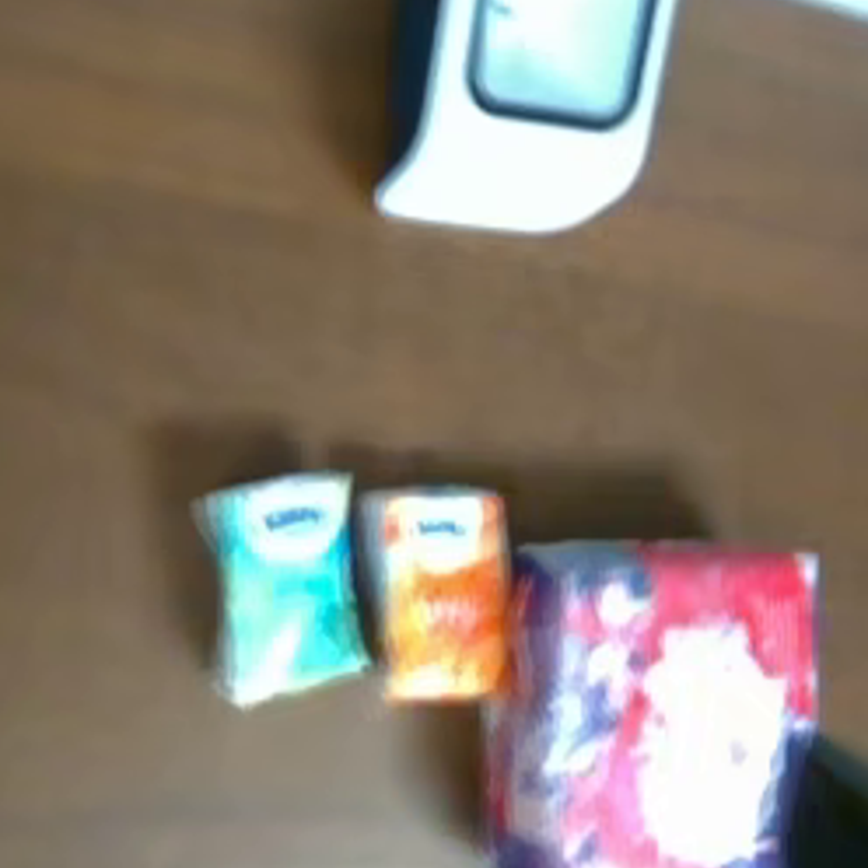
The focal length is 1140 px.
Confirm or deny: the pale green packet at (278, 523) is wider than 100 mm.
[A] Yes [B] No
B
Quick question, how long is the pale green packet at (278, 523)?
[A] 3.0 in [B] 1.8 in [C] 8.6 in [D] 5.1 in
A
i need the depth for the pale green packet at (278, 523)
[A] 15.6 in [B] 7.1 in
A
